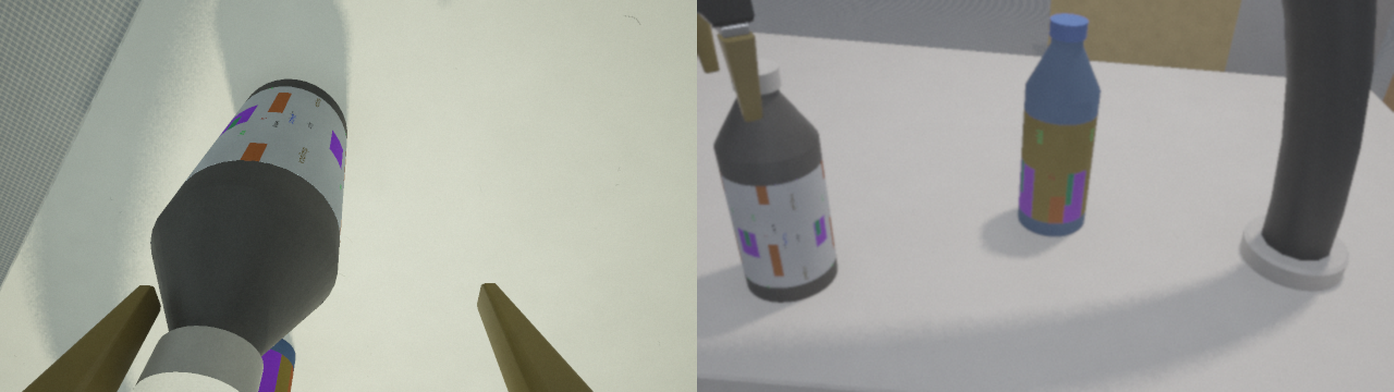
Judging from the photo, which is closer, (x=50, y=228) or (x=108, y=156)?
(x=108, y=156)

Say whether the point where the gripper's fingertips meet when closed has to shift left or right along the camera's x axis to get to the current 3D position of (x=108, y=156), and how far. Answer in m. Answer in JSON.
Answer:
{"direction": "left", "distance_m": 0.150}

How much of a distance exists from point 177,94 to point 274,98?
76 millimetres

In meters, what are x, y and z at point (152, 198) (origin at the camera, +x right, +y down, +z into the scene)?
(-0.138, 0.002, 0.272)

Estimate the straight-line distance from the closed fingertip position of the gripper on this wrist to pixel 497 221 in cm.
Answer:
19.9

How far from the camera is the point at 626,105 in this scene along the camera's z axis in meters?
0.23

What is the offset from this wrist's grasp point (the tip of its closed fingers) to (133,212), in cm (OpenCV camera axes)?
(-14.7, -1.8, 16.5)

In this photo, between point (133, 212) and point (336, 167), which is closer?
point (336, 167)

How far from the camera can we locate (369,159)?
0.823 feet

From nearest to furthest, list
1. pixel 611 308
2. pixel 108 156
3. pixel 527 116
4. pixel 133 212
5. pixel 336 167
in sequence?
pixel 336 167 < pixel 527 116 < pixel 108 156 < pixel 133 212 < pixel 611 308

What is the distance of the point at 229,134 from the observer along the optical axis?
16.4 centimetres

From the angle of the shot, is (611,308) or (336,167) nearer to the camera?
(336,167)

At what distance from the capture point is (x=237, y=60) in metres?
0.22

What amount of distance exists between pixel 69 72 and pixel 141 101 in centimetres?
110.1

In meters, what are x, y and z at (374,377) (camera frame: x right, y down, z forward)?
(0.025, 0.181, 0.381)

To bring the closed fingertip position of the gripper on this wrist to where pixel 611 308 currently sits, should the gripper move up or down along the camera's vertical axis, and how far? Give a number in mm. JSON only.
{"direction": "down", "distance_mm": 63}

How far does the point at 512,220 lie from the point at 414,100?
0.12 meters

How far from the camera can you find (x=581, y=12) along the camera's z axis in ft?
0.66

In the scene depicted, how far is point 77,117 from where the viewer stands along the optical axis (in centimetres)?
114.6

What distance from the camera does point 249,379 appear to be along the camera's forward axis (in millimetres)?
97

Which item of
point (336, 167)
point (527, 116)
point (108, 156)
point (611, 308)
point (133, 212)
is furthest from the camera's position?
point (611, 308)

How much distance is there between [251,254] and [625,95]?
232 mm

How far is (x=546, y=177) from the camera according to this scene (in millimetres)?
254

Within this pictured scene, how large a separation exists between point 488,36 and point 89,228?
0.30m

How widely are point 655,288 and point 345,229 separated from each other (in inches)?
9.99

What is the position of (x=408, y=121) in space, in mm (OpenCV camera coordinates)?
(36, -46, 236)

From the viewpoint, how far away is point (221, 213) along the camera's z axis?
0.389ft
